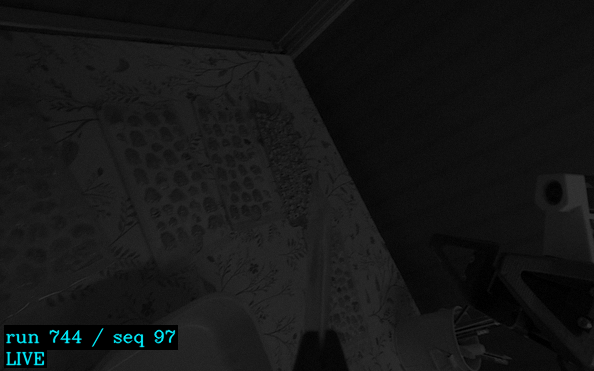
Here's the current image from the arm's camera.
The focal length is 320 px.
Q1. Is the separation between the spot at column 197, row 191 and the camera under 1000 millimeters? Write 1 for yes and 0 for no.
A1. 1

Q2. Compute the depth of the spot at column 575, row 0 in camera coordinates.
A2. 443 millimeters

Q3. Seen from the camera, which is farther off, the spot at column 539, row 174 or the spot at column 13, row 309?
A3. The spot at column 539, row 174

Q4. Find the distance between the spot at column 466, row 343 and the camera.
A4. 565 millimeters

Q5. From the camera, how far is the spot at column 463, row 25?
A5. 535 millimeters

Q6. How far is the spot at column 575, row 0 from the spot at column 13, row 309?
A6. 753 millimeters

